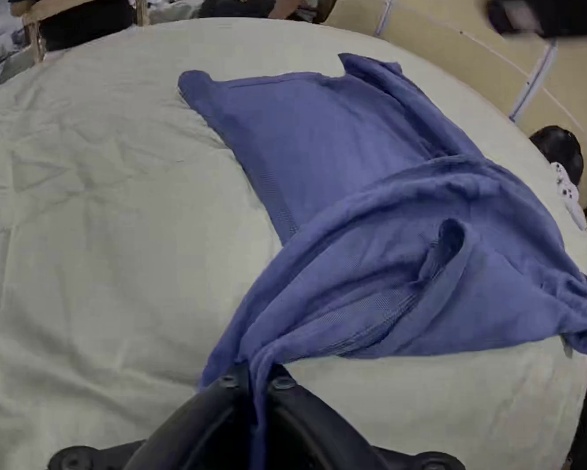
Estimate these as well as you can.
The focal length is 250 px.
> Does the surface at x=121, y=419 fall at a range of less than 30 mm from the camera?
No.
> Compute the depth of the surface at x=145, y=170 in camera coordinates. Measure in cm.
13.7 cm.
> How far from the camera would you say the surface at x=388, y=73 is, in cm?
24.4 cm.
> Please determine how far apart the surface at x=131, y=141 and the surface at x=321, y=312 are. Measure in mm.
173 mm.
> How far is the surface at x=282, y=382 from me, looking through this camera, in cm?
8.2 cm.
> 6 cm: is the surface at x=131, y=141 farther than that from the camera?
Yes.
